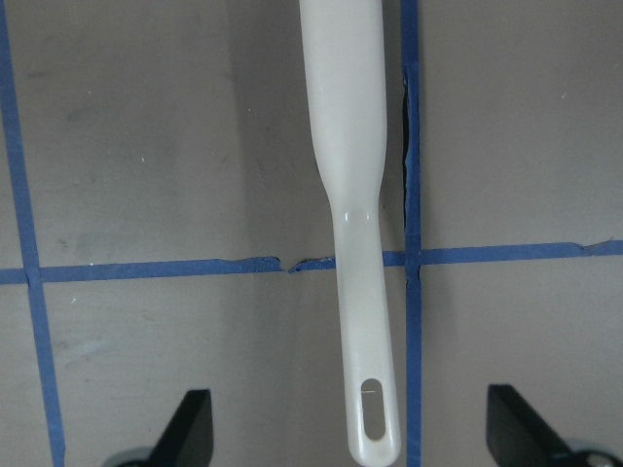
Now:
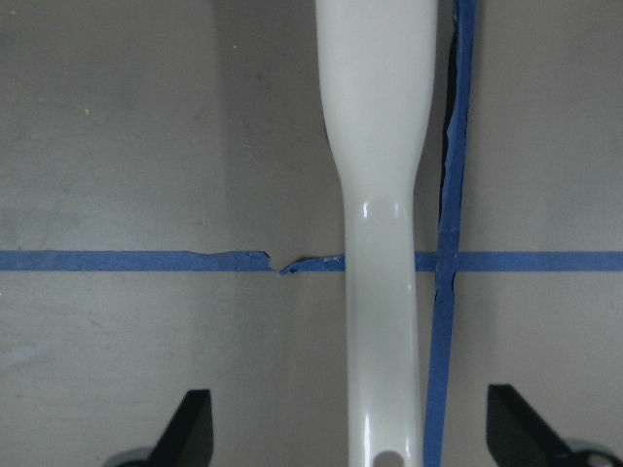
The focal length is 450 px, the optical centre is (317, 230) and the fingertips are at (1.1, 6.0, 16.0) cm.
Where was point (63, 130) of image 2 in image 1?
[125, 174]
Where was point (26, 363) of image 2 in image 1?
[94, 353]
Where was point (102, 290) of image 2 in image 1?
[154, 292]
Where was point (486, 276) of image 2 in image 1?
[443, 268]
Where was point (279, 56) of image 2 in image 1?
[282, 115]
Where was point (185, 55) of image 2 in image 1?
[214, 117]
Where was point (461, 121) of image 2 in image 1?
[415, 154]
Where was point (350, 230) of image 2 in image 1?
[338, 233]
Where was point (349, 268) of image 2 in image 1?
[338, 265]
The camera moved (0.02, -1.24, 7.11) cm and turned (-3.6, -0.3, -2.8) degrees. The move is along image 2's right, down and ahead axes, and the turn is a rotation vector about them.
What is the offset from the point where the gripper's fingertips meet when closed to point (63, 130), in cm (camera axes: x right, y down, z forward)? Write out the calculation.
Same point in image 1: (125, 174)
Lens distortion: small
Without the rotation = (125, 174) rotated by (3.6, 0.3, 2.8) degrees = (129, 136)
Disparity in x = 129 - 63 = 66 px
Pixels from centre = 129 - 317 = -188 px
Depth = (focal length * move right - pixels from centre * move ahead) / disparity = (450 * 0.02 - (-188) * 7.11) / 66 = (9 - (-1336.68)) / 66 = 1345.68 / 66 = 20.4 cm
Right of the camera = (x - centre x) * depth / focal length = (63 - 317) * 20.4 / 450 = -11.5 cm
Down from the camera = (y - centre y) * depth / focal length = (130 - 230) * 20.4 / 450 = -4.5 cm
From the fingertips = (right, down, depth) - fingertips = (-11.5, -4.5, 20.4) - (1.1, 6.0, 16.0) = (-12.6, -10.5, 4.4) cm
Between the fingers? no
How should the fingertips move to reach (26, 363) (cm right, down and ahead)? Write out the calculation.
Same point in image 1: (94, 353)
Lens distortion: small
Without the rotation = (94, 353) rotated by (3.6, 0.3, 2.8) degrees = (95, 312)
Disparity in x = 95 - 26 = 69 px
Pixels from centre = 95 - 317 = -222 px
Depth = (focal length * move right - pixels from centre * move ahead) / disparity = (450 * 0.02 - (-222) * 7.11) / 69 = (9 - (-1578.42)) / 69 = 1587.42 / 69 = 23.0 cm
Right of the camera = (x - centre x) * depth / focal length = (26 - 317) * 23.0 / 450 = -14.9 cm
Down from the camera = (y - centre y) * depth / focal length = (363 - 230) * 23.0 / 450 = 6.8 cm
From the fingertips = (right, down, depth) - fingertips = (-14.9, 6.8, 23.0) - (1.1, 6.0, 16.0) = (-16.0, 0.8, 7.0) cm
Between the fingers? no
